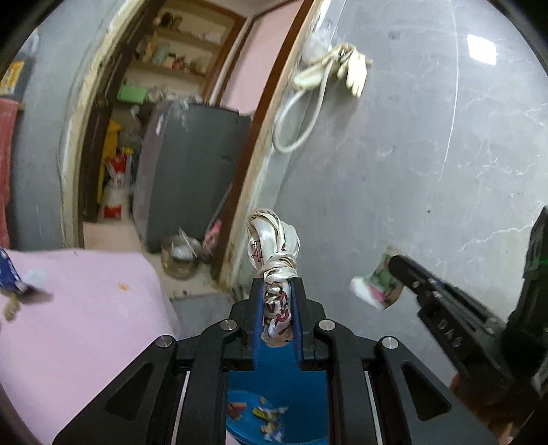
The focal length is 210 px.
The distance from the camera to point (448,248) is 0.435 m.
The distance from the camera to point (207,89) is 1.479 m.
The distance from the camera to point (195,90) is 1.521 m.
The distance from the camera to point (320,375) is 0.332 m.
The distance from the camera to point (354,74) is 0.528 m.
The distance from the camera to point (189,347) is 0.066 m.
